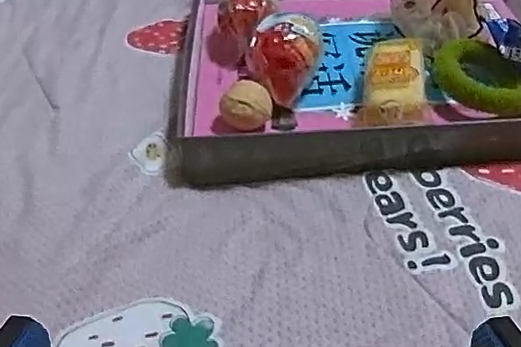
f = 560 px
- The arm nudges the walnut directly toward the yellow snack pack. In which image direction does the walnut move, left or right?
(A) right
(B) left
- A
- Of the two sideways gaps around the yellow snack pack, is the gap to the left border the larger one?
(A) yes
(B) no
- A
